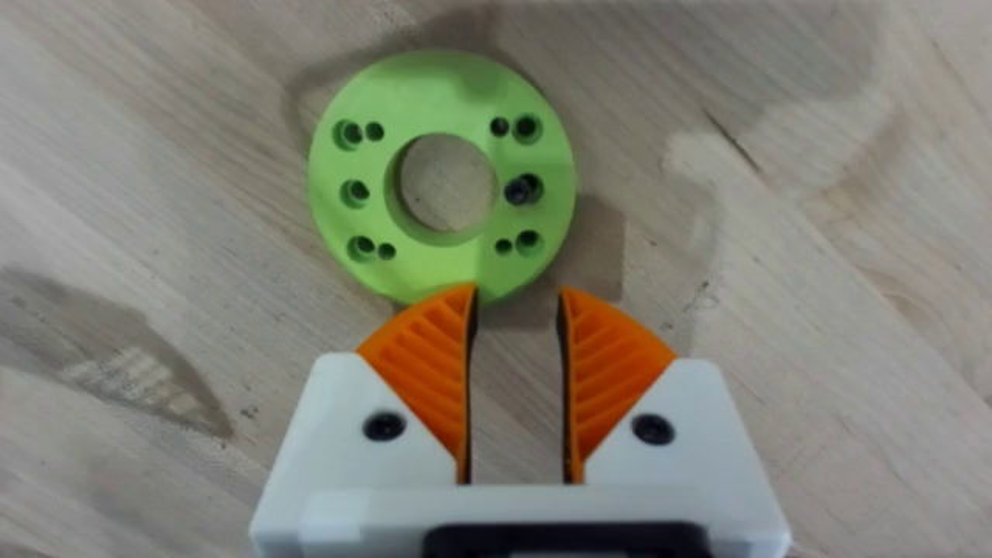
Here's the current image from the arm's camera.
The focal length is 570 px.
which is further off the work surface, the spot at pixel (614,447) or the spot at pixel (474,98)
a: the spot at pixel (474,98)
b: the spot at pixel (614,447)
b
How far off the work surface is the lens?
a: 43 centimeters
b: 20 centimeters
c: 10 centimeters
b
